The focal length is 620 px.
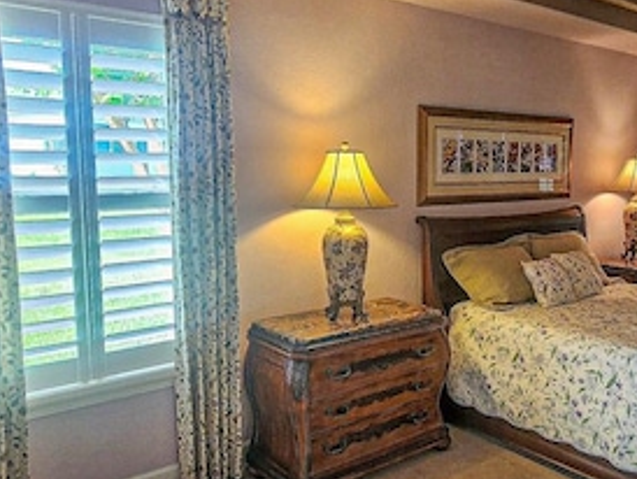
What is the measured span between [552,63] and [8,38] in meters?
3.38

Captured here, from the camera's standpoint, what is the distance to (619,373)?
8.60ft

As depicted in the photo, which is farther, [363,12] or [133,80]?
[363,12]

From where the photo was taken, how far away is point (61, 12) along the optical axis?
261 centimetres

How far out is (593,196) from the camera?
4672mm

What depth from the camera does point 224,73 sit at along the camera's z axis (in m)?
2.86

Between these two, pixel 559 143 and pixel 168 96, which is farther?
pixel 559 143

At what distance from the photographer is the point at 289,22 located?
123 inches

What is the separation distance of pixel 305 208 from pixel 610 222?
9.74 ft

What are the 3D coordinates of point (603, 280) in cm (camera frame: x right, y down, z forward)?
(188, 26, 382)

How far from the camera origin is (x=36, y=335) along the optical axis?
2682mm

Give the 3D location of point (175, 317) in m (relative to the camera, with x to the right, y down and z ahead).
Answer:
(-0.62, 0.34, 2.93)

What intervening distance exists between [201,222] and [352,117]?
3.40ft

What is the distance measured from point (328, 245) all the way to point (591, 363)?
1.37 meters

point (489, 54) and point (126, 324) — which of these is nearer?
point (126, 324)

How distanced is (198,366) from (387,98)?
175cm

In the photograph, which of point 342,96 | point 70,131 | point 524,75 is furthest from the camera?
point 524,75

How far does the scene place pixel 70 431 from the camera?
2810 mm

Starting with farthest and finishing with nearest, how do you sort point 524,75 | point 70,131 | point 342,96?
point 524,75 > point 342,96 > point 70,131

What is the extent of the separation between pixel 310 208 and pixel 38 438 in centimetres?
151

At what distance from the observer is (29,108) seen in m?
2.57

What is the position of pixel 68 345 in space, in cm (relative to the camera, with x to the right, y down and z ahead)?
(-100, 43, 275)

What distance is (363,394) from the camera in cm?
295
